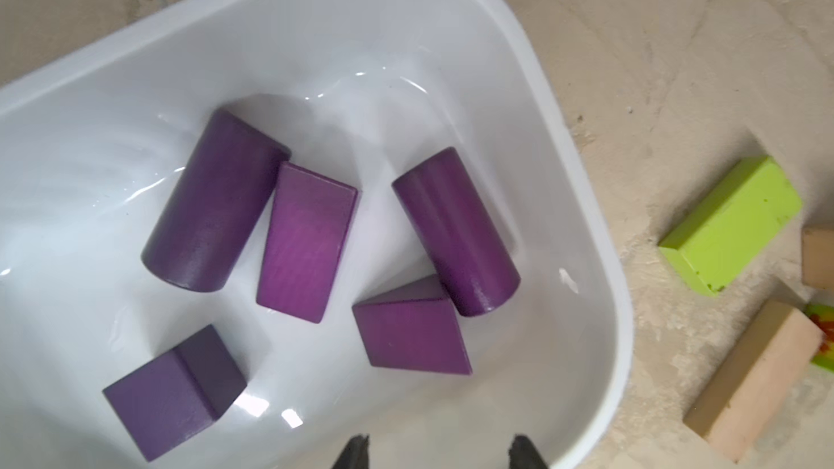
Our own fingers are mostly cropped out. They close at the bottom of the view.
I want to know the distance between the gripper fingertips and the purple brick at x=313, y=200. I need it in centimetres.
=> The gap is 9.2 centimetres.
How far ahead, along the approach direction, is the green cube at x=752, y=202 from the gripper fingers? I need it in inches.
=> 3.9 inches ahead.
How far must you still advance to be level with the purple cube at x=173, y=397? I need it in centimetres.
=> Around 3.6 centimetres to go.
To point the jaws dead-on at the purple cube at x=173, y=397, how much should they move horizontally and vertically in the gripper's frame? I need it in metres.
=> The gripper should go 0.096 metres to the left and 0.022 metres down.
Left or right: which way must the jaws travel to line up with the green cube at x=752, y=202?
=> Right, no doubt.
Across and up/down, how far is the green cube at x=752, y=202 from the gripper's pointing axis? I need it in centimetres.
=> Aligning the claw with the green cube at x=752, y=202 in the gripper's own frame takes 14.3 centimetres to the right and 2.2 centimetres up.
